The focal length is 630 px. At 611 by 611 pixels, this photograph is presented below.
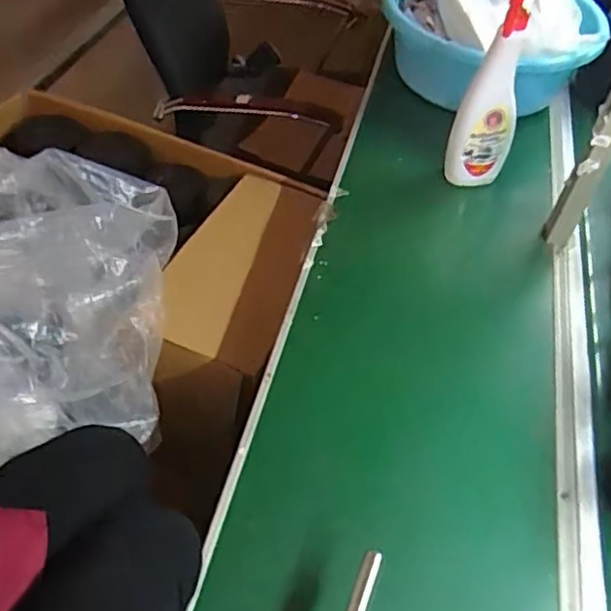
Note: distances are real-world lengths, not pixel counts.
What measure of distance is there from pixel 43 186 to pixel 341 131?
0.663m

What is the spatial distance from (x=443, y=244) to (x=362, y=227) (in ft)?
0.394

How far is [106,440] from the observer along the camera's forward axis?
2.107 ft

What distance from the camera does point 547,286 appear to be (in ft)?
2.796

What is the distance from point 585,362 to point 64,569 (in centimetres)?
62.1

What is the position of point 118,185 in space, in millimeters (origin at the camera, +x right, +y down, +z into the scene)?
(-260, -167, 887)

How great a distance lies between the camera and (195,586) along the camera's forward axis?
0.568 m

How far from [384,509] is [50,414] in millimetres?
395

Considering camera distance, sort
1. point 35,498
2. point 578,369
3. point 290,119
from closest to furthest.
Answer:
point 35,498 < point 578,369 < point 290,119

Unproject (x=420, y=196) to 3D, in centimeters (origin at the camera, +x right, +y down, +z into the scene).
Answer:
(17.9, -17.0, 97.1)

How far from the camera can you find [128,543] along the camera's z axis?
551 millimetres

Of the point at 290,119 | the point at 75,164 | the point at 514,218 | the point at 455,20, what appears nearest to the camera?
the point at 75,164

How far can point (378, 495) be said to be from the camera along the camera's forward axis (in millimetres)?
653

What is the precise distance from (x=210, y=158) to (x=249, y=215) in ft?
0.599

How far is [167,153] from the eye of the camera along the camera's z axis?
46.43 inches

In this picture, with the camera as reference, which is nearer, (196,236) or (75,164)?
(75,164)

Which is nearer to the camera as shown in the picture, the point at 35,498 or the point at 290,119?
the point at 35,498

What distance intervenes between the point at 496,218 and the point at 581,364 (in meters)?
0.273

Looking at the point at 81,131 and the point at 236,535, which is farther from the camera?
the point at 81,131

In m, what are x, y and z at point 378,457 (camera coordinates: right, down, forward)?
(0.080, 0.164, 0.684)

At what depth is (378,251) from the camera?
0.872 meters

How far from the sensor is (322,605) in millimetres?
578

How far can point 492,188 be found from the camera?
99.0 centimetres
